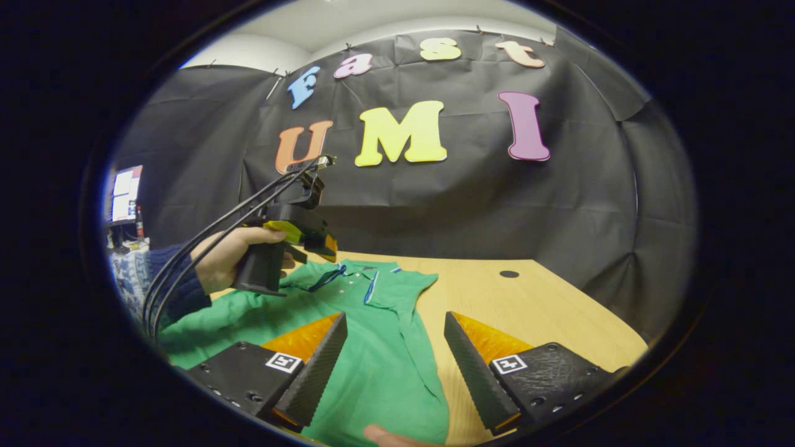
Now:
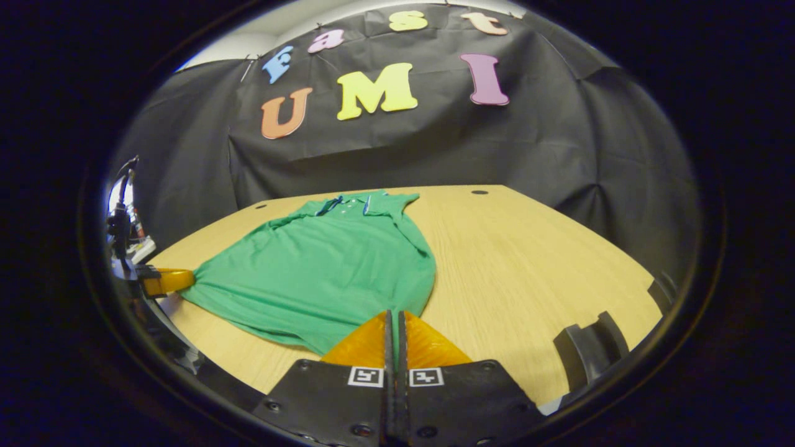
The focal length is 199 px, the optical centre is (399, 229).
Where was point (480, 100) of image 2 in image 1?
[519, 154]
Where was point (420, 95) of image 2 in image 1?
[451, 145]
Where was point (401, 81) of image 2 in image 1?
[430, 125]
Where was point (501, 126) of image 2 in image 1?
[538, 188]
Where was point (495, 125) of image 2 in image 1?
[533, 186]
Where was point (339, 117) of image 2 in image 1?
[357, 162]
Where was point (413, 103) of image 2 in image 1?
[442, 154]
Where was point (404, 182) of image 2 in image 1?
[423, 252]
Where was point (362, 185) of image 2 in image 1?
[375, 250]
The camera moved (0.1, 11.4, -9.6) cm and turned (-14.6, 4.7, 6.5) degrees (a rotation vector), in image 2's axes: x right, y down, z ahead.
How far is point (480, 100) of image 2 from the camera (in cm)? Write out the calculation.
Same point in image 1: (519, 154)
Lens distortion: too large to triangulate
Depth by eye: about 53.4 cm
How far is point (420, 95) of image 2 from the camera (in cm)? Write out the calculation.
Same point in image 1: (451, 145)
Lens distortion: too large to triangulate
Depth by eye: about 59.5 cm
